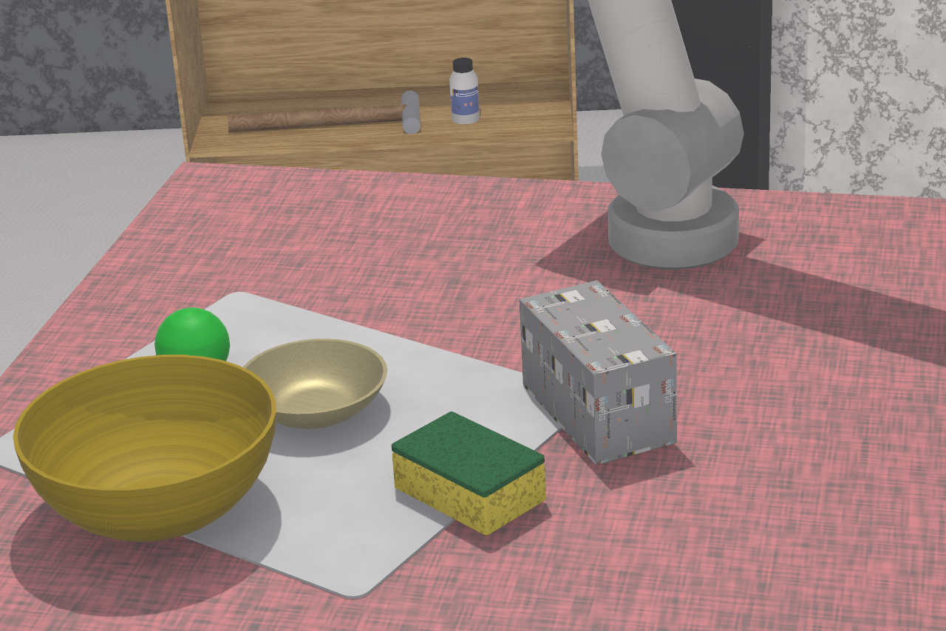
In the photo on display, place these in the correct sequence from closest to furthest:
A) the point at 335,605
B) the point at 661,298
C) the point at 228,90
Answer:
the point at 335,605 < the point at 661,298 < the point at 228,90

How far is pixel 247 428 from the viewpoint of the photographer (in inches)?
56.20

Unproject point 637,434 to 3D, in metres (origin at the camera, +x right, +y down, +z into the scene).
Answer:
(0.115, 0.084, 1.432)

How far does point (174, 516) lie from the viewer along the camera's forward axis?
4.331 ft

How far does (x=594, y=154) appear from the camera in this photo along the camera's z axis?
3.778 metres

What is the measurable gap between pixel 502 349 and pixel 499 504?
0.252 m

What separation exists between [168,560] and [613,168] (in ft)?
1.757

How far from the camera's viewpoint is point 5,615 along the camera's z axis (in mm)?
1312

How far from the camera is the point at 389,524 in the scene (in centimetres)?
137.8

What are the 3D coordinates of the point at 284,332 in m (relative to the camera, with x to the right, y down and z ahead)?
(-0.149, 0.013, 1.626)

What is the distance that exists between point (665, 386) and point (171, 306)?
1.522 feet

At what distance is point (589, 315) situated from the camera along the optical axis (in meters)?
1.467

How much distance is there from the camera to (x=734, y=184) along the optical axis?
9.919ft

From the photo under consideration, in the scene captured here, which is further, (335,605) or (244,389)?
(244,389)

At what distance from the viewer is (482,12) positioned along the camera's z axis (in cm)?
319.7

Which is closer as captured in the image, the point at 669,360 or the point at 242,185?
the point at 669,360

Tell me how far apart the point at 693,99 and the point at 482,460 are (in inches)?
17.15
